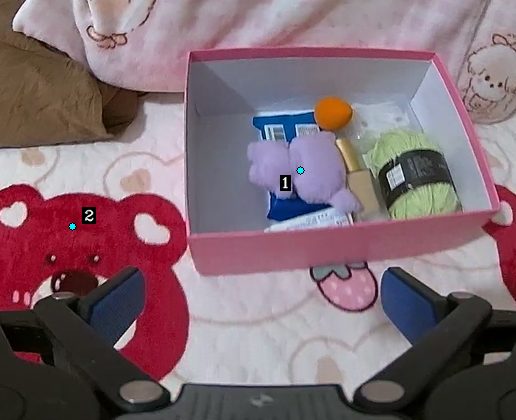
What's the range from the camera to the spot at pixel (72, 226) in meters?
0.419

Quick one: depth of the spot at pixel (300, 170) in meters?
0.412

